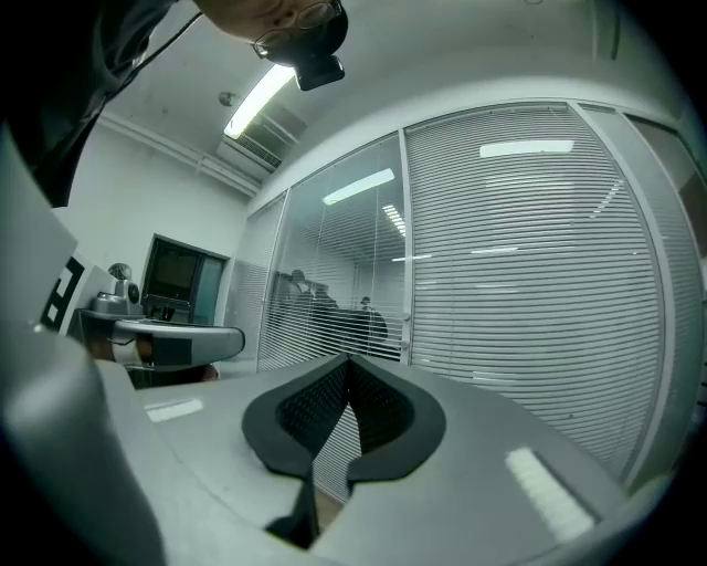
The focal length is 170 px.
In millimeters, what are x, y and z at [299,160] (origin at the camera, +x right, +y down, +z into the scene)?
(-569, -1249, 1478)

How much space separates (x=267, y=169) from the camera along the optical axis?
6.399 feet

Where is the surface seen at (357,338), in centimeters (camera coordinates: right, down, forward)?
(1.3, 25.7, 70.4)

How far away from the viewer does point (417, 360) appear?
1.758 feet

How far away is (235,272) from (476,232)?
2.182m

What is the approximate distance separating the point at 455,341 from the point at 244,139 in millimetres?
3023

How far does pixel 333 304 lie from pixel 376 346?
298mm

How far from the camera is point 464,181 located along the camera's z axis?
0.552 metres

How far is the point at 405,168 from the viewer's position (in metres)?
0.708

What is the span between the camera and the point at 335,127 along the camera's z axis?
4.232 feet

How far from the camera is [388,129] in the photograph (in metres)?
0.860

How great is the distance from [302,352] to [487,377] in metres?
0.851

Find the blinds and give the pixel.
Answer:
(519, 287)

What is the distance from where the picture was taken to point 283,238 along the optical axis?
1233mm

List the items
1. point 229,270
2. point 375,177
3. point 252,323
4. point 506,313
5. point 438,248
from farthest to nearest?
point 229,270 > point 252,323 > point 375,177 > point 438,248 > point 506,313

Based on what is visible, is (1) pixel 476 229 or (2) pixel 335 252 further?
(2) pixel 335 252

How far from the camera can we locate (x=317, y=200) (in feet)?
3.569

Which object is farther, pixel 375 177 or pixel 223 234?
pixel 223 234
